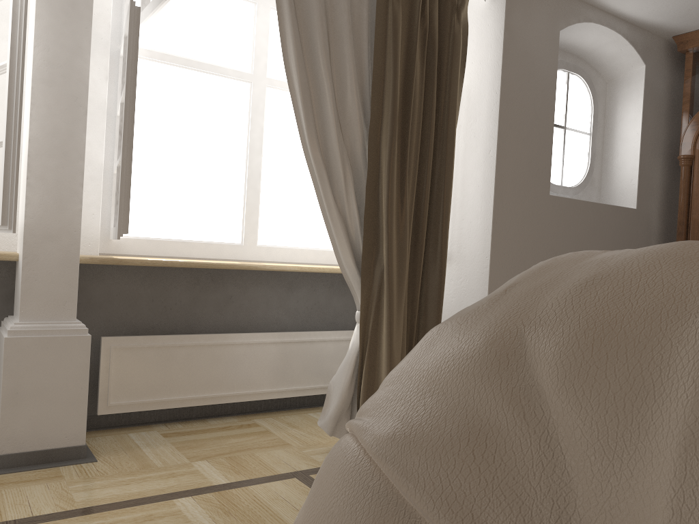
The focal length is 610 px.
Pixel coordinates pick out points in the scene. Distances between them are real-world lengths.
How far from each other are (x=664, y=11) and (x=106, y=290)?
3252 mm

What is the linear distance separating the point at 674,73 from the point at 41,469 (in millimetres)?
4026

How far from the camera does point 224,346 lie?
3.03m

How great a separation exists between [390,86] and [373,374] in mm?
1264

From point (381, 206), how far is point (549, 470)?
92.6 inches

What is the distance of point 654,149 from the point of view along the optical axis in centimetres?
368

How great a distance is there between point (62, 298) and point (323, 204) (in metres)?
1.12

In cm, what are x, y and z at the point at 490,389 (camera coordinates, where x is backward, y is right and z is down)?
(-39, 9, 8)

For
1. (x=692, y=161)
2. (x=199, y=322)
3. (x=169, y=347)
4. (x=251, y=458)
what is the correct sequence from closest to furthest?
(x=251, y=458), (x=169, y=347), (x=199, y=322), (x=692, y=161)

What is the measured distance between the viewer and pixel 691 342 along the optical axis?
341mm

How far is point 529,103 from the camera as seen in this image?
120 inches

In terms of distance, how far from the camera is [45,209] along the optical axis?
2.32m

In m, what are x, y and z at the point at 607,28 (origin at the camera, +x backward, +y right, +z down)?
(-3.38, 1.44, -1.30)

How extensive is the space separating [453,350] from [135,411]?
2772 millimetres

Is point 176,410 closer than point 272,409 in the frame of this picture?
Yes

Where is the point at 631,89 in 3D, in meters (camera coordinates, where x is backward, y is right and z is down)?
(-3.66, 1.70, -1.05)

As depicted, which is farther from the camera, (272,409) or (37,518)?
(272,409)

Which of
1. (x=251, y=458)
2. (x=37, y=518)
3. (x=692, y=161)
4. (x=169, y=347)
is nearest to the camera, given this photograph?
(x=37, y=518)

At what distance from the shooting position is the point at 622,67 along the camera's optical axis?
3.66 m

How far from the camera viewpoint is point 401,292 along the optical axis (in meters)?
2.67

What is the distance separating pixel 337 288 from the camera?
3.52 m

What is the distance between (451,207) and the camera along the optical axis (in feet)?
10.4

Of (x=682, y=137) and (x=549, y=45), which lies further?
(x=682, y=137)
